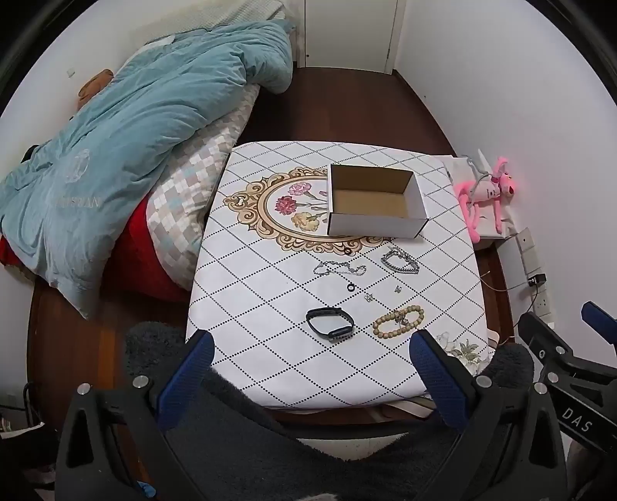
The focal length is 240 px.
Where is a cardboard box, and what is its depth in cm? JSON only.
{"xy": [369, 200], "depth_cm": 47.0}
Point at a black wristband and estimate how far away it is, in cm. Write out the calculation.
Pixel: (320, 312)
Edges: (309, 326), (353, 320)
Apparent span = sqrt((353 - 309)^2 + (326 - 320)^2) = 44 px
Physical span ≈ 7.1 cm
Distance from the camera = focal length * physical span / apparent span = 240 * 7.1 / 44 = 38.7 cm
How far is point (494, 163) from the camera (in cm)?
76.5
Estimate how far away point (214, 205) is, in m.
0.466
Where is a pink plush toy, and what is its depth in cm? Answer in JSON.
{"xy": [470, 194], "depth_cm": 77.2}
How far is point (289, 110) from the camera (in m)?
1.334
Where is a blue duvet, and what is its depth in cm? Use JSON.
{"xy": [166, 84], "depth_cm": 42.3}
